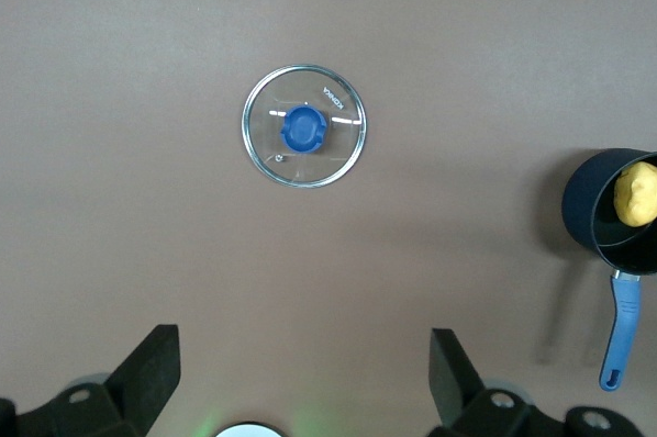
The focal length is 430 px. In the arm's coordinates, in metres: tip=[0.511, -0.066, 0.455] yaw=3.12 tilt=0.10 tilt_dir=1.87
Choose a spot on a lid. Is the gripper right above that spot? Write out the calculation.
Lid: at (304, 124)
Going straight down, the gripper lands at: (315, 179)
Gap right in the image ≈ -0.011 m
Gap up in the image ≈ 0.080 m
Image right, in the arm's axes = (cos(yaw), sin(yaw)) = (cos(3.12), sin(3.12)) = (-1.000, 0.022)
Image up, in the arm's axes = (-sin(yaw), cos(yaw)) = (-0.022, -1.000)
Move = gap right · image right + gap up · image up = -0.011 · (-1.000, 0.022) + 0.080 · (-0.022, -1.000) = (0.009, -0.080) m
New position = tip + move = (0.511, -0.066) + (0.009, -0.080) = (0.520, -0.146) m
Distance to move = √(0.009² + (-0.080)²) = 0.081 m
Lined up (within 0.02 m)? 0.081 ≥ 0.02, so no
